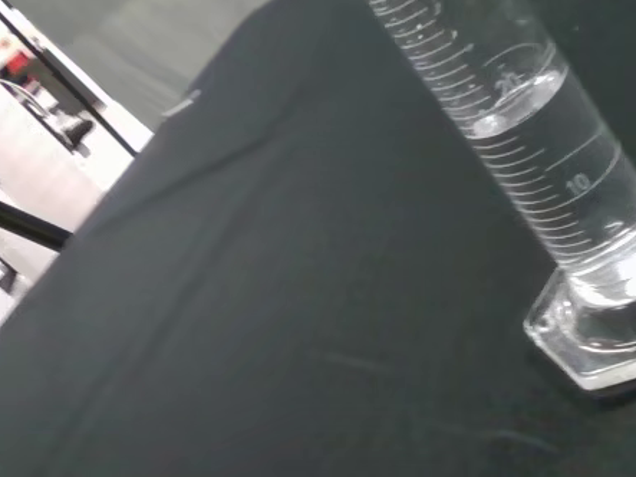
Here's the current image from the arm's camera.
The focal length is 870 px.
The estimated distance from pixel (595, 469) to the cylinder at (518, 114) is 7.9 cm.
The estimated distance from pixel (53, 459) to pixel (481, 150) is 27.3 cm.
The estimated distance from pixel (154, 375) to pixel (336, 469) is 15.6 cm.
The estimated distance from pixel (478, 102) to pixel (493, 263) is 9.9 cm.
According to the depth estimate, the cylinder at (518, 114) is 18.6 cm from the camera.
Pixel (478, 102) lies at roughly 18.7 cm from the camera.
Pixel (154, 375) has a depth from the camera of 38.5 cm.
